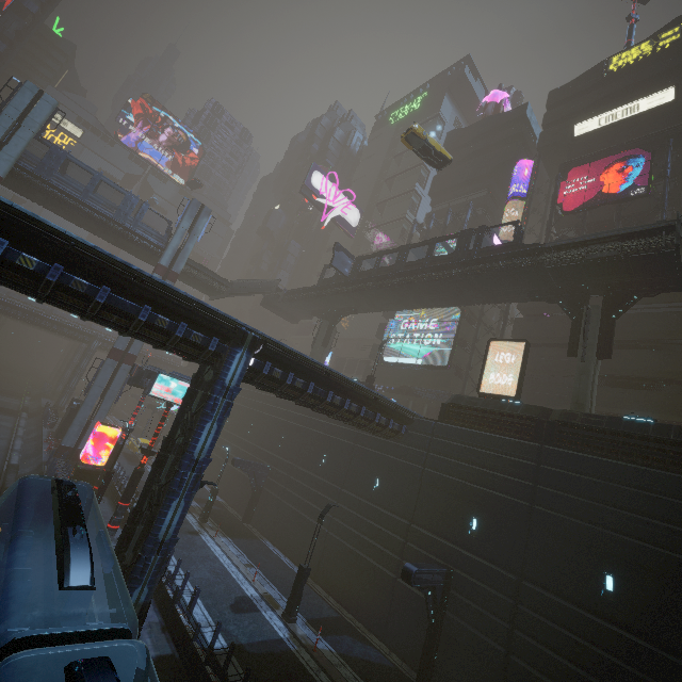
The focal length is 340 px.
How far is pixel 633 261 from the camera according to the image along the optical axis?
18.9m

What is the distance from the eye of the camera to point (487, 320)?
128ft

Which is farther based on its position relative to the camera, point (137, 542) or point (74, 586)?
point (137, 542)

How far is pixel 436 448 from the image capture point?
66.7ft

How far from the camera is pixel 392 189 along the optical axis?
6594 centimetres

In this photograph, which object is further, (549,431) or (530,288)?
(530,288)

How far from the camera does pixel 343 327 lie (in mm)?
57250

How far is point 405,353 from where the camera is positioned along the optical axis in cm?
3906

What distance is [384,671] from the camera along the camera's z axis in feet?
51.2

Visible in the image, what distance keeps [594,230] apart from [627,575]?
2953 cm

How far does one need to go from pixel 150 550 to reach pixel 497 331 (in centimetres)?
3619

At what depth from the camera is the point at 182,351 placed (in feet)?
44.6

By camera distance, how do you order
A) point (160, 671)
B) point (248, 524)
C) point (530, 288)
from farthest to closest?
point (248, 524)
point (530, 288)
point (160, 671)

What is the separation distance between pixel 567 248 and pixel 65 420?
150 ft

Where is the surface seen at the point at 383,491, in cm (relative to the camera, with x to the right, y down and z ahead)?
(269, 965, 2183)

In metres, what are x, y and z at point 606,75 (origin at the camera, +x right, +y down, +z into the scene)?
(28.24, -28.24, 36.22)

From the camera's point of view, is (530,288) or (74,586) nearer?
(74,586)

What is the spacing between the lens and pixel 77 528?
7.93 meters

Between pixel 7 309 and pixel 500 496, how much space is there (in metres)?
60.8

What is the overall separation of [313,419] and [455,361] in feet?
52.8

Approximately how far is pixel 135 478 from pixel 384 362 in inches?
1088

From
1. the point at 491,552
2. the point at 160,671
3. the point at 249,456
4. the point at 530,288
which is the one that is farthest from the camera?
the point at 249,456

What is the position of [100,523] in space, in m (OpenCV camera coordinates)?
(-14.26, 10.84, 20.23)
